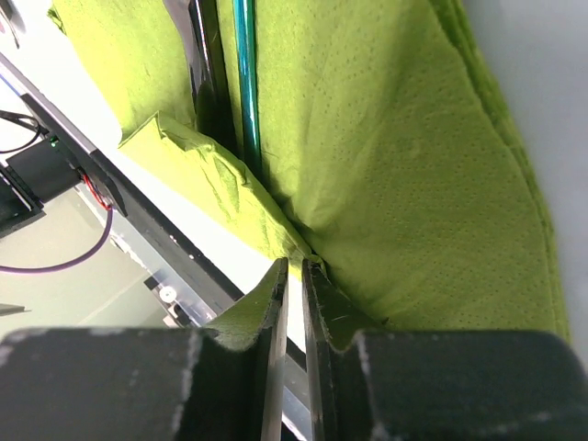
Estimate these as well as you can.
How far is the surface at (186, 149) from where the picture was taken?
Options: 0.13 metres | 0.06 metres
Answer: 0.13 metres
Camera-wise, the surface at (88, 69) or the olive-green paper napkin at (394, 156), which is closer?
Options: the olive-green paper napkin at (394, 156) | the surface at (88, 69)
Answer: the olive-green paper napkin at (394, 156)
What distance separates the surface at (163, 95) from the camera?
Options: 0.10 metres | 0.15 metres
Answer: 0.15 metres
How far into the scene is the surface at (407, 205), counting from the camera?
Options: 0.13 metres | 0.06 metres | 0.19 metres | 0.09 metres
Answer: 0.09 metres
